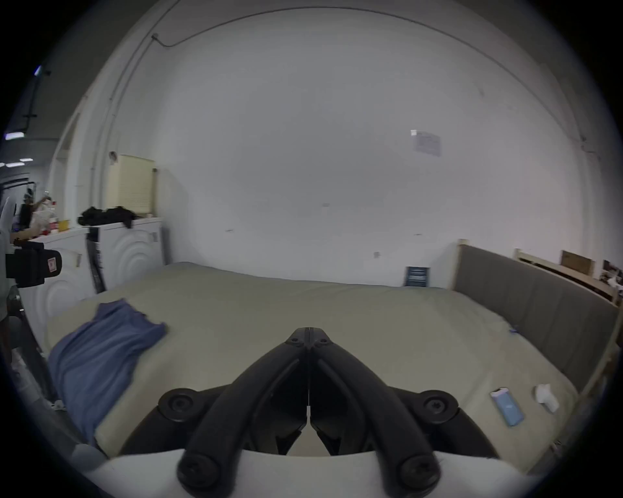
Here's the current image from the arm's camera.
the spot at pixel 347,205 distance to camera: 107.3 centimetres
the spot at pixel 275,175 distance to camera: 108.1 centimetres
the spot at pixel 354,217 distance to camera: 108.2 centimetres
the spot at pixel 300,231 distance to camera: 112.7 centimetres
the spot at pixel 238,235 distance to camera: 117.4 centimetres
